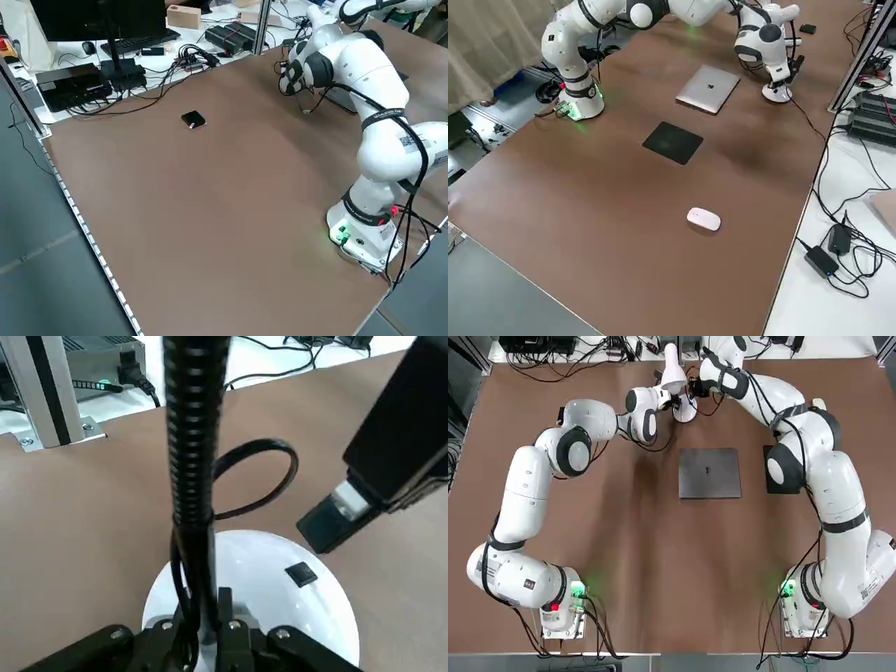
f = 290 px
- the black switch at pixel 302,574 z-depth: 20.3 cm
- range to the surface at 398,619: 21.4 cm
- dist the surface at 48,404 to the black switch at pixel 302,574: 25.5 cm
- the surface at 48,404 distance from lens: 25.0 cm
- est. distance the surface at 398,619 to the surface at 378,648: 3.3 cm
